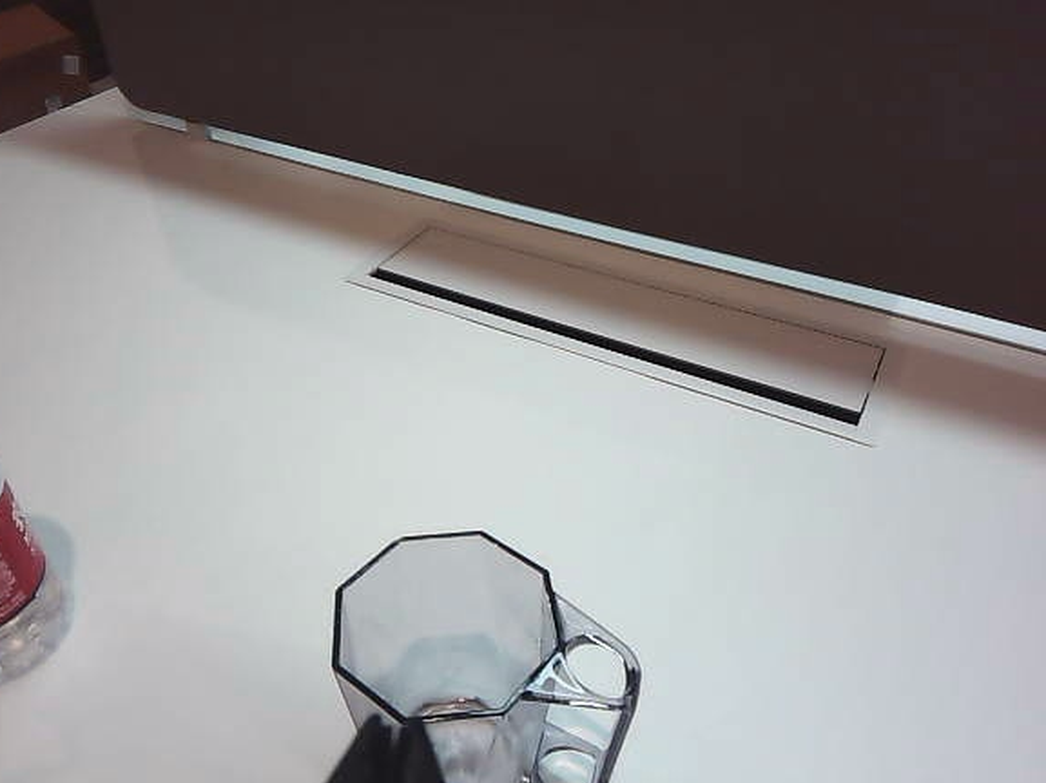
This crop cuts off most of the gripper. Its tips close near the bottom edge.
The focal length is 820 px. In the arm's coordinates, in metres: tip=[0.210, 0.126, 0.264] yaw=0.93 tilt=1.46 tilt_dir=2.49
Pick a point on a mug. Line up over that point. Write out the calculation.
Mug: pixel (455, 635)
Spot straight below the gripper: below the picture
Gap right in the picture: about 0.002 m
Gap up in the picture: about 0.168 m
Picture right, in the arm's axes = (cos(yaw), sin(yaw)) = (cos(0.93), sin(0.93)) = (0.598, 0.802)
Picture up, in the arm's axes = (-sin(yaw), cos(yaw)) = (-0.802, 0.598)
Move = gap right * picture right + gap up * picture up = 0.002 * (0.598, 0.802) + 0.168 * (-0.802, 0.598) = (-0.134, 0.102) m
New position = tip + move = (0.210, 0.126) + (-0.134, 0.102) = (0.076, 0.228) m
Distance to move = sqrt((-0.134)^2 + 0.102^2) = 0.168 m
Lined up before moving (within 0.02 m)? 0.168 >= 0.02, so no
